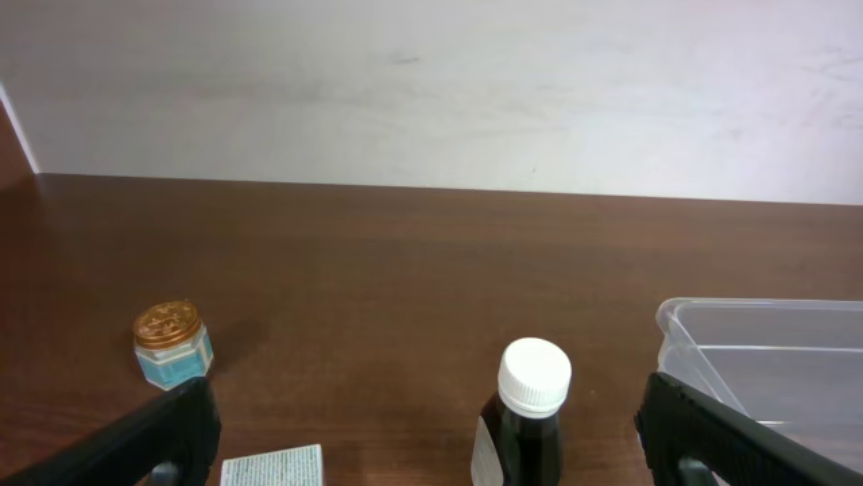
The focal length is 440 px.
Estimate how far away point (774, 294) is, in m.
0.44
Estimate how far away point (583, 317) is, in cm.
39.1
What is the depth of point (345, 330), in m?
0.36
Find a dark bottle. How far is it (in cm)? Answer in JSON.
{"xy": [517, 443], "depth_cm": 19.2}
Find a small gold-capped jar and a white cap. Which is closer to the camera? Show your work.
Small gold-capped jar: at (171, 339), depth ≈ 27.9 cm
White cap: at (534, 373), depth ≈ 18.3 cm
Depths: 18.3 < 27.9
Closer to the camera: white cap
